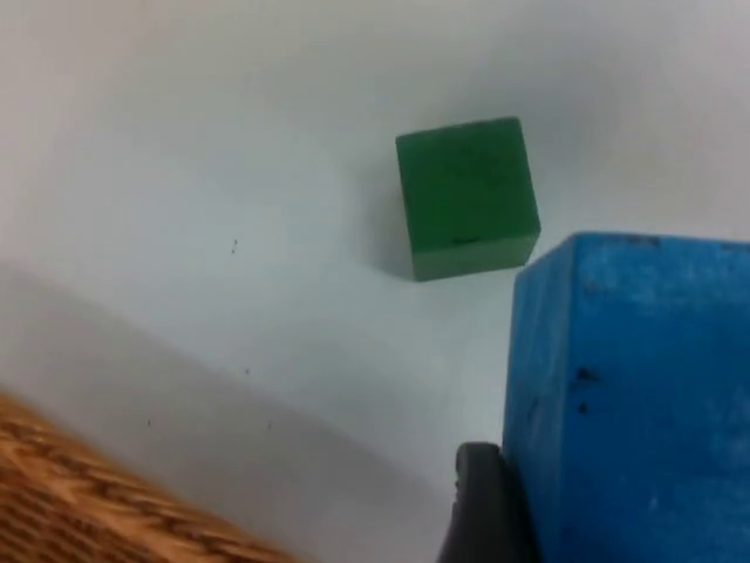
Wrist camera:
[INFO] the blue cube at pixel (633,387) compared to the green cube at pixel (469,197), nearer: The blue cube
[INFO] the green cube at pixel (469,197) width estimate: 5 centimeters
